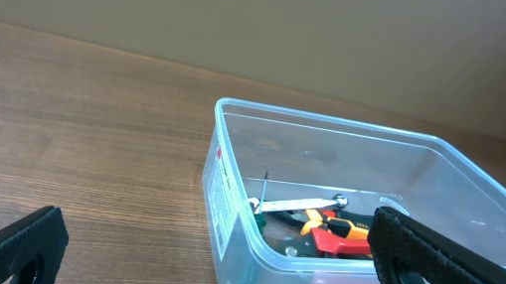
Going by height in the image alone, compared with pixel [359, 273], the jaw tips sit higher.
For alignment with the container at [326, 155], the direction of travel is right.
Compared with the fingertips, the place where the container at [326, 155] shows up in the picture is higher.
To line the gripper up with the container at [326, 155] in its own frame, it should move 12.6 centimetres right and 14.6 centimetres down.
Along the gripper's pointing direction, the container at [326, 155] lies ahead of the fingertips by 24.9 centimetres.
